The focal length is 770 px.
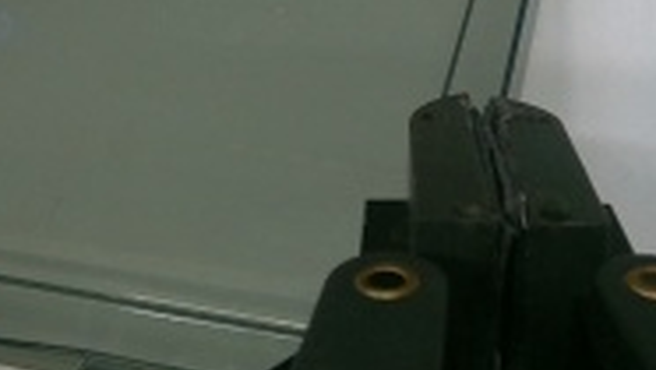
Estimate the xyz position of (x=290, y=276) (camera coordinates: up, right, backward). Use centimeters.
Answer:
(-1.5, -0.5, -12.7)

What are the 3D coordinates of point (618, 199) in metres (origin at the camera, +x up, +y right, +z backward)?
(-0.003, 0.051, -0.131)

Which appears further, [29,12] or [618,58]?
[29,12]

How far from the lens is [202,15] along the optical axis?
17.9 cm

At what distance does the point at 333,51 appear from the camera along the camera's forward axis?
6.42 inches

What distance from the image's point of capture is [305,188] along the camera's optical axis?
0.461 ft

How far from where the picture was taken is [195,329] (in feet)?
0.41

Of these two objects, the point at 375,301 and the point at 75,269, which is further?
the point at 75,269

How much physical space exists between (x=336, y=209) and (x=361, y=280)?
63 mm

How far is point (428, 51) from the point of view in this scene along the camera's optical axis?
0.16 metres

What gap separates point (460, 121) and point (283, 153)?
6.1 cm

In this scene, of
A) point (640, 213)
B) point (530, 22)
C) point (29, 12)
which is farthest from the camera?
point (29, 12)

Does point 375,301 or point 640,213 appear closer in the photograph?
point 375,301

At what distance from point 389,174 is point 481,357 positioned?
6.0cm

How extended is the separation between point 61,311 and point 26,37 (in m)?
0.08

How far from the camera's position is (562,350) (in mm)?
76

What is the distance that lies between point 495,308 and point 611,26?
0.299 ft

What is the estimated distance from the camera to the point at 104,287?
14.0cm

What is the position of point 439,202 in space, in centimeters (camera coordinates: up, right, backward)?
(-0.2, 1.1, -7.8)

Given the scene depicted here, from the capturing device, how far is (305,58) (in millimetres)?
164

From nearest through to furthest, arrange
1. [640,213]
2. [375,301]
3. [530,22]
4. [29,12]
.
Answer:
[375,301], [640,213], [530,22], [29,12]

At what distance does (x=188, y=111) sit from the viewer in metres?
0.17

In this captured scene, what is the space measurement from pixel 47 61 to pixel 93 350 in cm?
8.3
